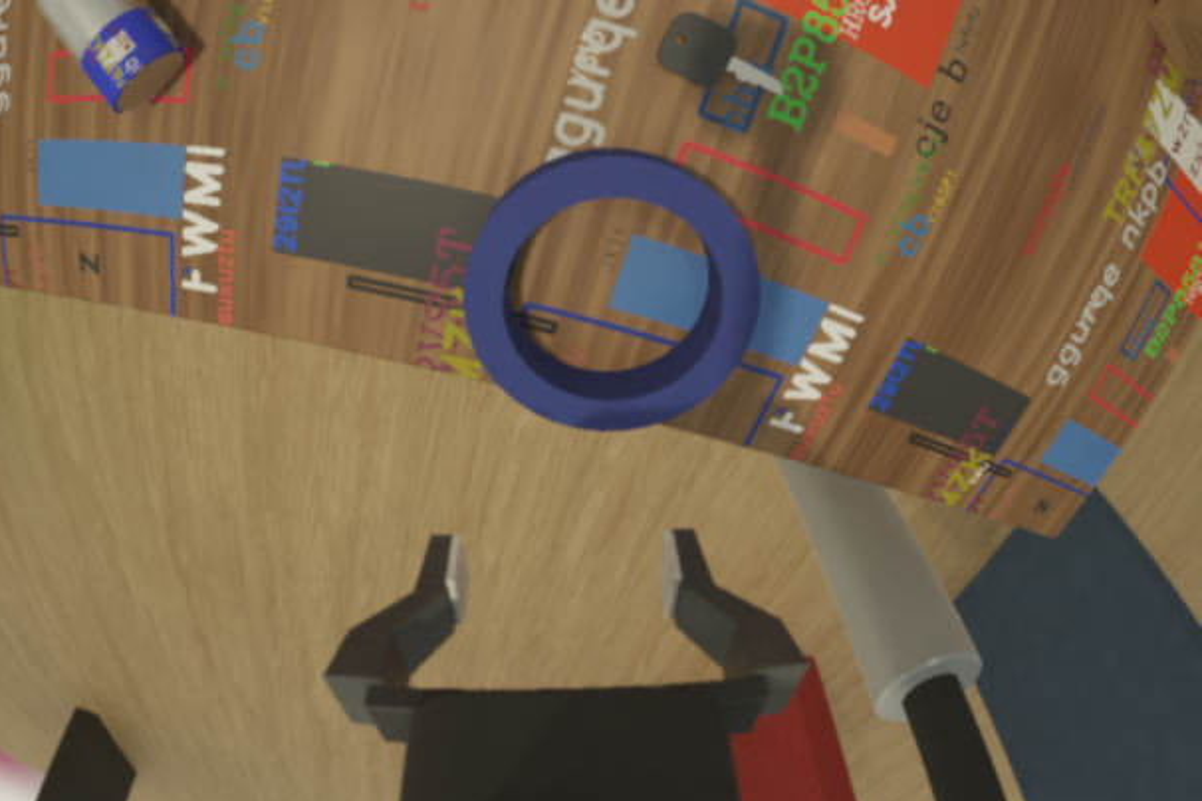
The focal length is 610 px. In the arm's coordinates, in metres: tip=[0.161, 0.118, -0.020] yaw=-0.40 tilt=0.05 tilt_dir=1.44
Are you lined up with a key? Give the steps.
Key: at (707, 54)
Where the gripper would land: (562, 402)
Offset right in the image: about 0.049 m
Offset up in the image: about 0.125 m
Image right, in the arm's axes = (cos(yaw), sin(yaw)) = (cos(-0.40), sin(-0.40)) = (0.921, -0.389)
Image up, in the arm's axes = (-sin(yaw), cos(yaw)) = (0.389, 0.921)
Move = offset right * image right + offset up * image up = 0.049 * (0.921, -0.389) + 0.125 * (0.389, 0.921) = (0.094, 0.096) m
Target = tip + move = (0.161, 0.118) + (0.094, 0.096) = (0.255, 0.214) m
Length of the move = sqrt(0.094^2 + 0.096^2) = 0.134 m
Lined up (within 0.02 m)? 0.134 >= 0.02, so no
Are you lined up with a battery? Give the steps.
Battery: at (118, 46)
Where the gripper would land: (562, 402)
Offset right in the image: about -0.145 m
Offset up in the image: about 0.153 m
Image right, in the arm's axes = (cos(yaw), sin(yaw)) = (cos(-0.40), sin(-0.40)) = (0.921, -0.389)
Image up, in the arm's axes = (-sin(yaw), cos(yaw)) = (0.389, 0.921)
Move = offset right * image right + offset up * image up = -0.145 * (0.921, -0.389) + 0.153 * (0.389, 0.921) = (-0.074, 0.197) m
Target = tip + move = (0.161, 0.118) + (-0.074, 0.197) = (0.087, 0.315) m
Length of the move = sqrt((-0.074)^2 + 0.197^2) = 0.210 m
Lined up (within 0.02 m)? 0.210 >= 0.02, so no
